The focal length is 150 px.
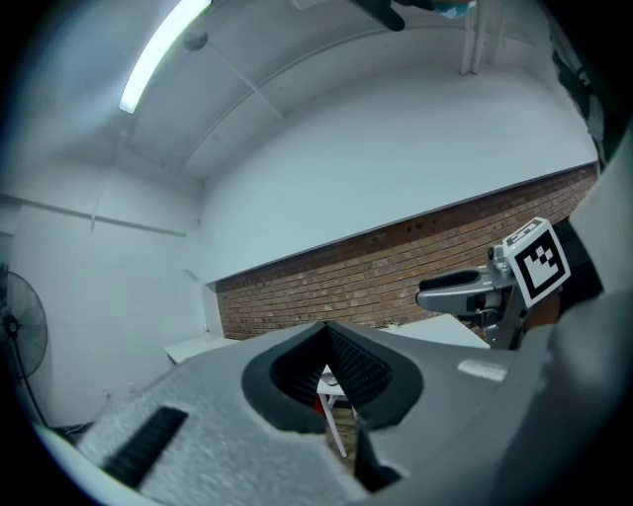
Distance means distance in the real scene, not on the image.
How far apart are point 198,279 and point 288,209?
5.249 feet

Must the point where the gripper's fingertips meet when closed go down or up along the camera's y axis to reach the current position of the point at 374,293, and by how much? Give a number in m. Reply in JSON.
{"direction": "down", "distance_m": 0.237}

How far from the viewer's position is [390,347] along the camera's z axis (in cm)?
6.7

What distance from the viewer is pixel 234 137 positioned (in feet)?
4.80

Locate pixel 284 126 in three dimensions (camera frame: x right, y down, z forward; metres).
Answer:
(-0.388, -1.357, 1.322)

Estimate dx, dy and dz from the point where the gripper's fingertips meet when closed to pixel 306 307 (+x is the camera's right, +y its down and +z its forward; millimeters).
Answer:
(-123, 414, 1074)

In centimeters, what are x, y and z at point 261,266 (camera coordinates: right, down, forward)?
(-53.5, 13.7, 130.9)

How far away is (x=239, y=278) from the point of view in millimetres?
1552

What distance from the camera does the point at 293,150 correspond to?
1.22 meters

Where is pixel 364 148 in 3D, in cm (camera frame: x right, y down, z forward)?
(32.9, -76.5, 95.7)

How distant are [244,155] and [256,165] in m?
0.38

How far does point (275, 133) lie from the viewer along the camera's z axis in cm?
136.2

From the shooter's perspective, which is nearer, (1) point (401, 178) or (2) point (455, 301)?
(2) point (455, 301)

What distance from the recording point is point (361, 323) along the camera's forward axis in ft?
3.26

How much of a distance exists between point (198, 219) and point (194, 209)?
183 mm

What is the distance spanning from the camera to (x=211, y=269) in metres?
1.59

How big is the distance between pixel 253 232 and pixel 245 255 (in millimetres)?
232

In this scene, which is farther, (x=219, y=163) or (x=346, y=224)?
(x=219, y=163)

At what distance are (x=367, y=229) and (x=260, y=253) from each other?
90.2cm

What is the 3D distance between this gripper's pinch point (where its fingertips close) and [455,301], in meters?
0.15

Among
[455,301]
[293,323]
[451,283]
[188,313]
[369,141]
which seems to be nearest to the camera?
[455,301]

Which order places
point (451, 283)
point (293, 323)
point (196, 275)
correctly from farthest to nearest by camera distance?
point (196, 275) → point (293, 323) → point (451, 283)

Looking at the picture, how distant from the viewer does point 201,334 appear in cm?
143.3

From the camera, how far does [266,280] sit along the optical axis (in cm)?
138.4

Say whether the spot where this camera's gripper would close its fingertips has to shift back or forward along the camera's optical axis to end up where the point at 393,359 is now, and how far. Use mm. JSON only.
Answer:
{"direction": "back", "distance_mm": 53}

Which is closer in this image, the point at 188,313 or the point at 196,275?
the point at 188,313

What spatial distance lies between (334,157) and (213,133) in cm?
159.2
